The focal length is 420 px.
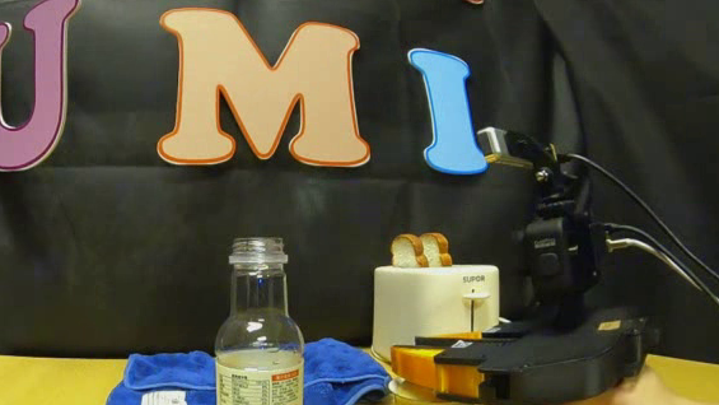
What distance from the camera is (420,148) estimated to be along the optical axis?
734 millimetres

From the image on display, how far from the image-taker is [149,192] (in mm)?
525

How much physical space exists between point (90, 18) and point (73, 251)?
457 mm

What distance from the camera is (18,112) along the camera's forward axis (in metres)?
0.45

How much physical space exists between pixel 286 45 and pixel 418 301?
49.5 centimetres

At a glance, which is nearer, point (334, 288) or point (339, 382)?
point (339, 382)

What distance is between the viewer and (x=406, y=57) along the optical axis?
745mm

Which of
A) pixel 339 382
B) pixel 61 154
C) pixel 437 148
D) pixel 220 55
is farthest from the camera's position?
pixel 437 148

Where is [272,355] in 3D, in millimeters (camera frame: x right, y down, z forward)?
(-48, 102, 219)

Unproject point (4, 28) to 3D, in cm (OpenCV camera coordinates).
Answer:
(-56.7, -39.4, 45.1)

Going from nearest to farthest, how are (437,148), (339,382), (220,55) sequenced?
(339,382)
(220,55)
(437,148)

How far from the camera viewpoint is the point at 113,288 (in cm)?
49.2

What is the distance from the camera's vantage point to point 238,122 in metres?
0.59

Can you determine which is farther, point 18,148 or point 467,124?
point 467,124

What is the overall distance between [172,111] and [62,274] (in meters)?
0.33

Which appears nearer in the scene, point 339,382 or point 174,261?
point 339,382

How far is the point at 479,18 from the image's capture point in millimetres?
821

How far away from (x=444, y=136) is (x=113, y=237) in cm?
59.2

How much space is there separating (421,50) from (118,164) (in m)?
0.60

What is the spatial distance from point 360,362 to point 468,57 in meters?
0.70

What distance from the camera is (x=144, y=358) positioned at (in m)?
0.42

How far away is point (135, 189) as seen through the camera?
51.7cm

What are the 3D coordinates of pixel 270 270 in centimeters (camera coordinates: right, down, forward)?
(-5.4, 4.7, 23.9)
